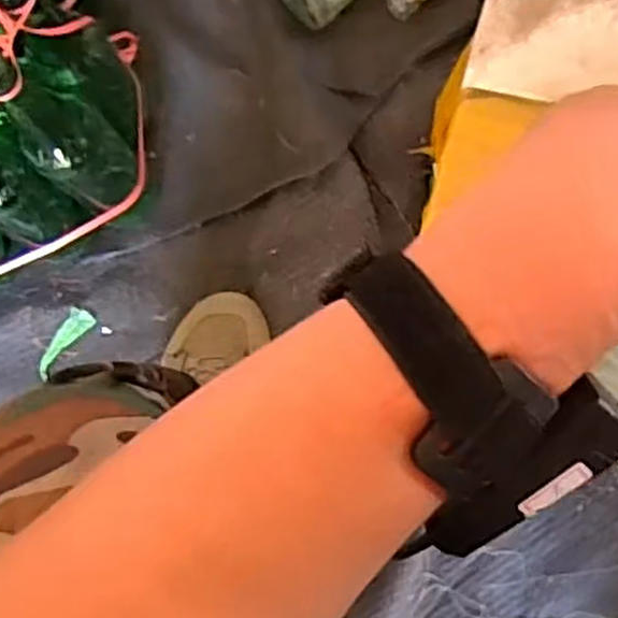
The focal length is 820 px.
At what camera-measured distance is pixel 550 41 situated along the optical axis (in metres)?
0.594

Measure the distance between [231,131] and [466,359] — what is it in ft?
2.240

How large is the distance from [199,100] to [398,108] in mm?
200

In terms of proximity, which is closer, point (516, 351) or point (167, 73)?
point (516, 351)

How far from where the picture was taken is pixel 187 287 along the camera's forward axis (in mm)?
818

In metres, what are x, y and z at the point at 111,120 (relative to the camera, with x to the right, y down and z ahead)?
(-0.179, -0.167, 0.762)

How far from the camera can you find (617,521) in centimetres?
76.0

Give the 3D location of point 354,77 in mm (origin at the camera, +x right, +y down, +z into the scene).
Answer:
(44, -219, 813)

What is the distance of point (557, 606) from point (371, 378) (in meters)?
0.640

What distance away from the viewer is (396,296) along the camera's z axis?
0.692 feet

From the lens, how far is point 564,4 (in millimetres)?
598

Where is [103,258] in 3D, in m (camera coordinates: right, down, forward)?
(-0.203, -0.047, 0.820)

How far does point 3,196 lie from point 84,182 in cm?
6.7

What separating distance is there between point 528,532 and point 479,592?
73mm

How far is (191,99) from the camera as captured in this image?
0.848m

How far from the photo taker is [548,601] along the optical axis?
2.439 feet

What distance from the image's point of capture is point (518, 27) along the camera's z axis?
1.971ft

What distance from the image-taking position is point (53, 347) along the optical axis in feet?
2.673

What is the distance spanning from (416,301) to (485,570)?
2.027ft
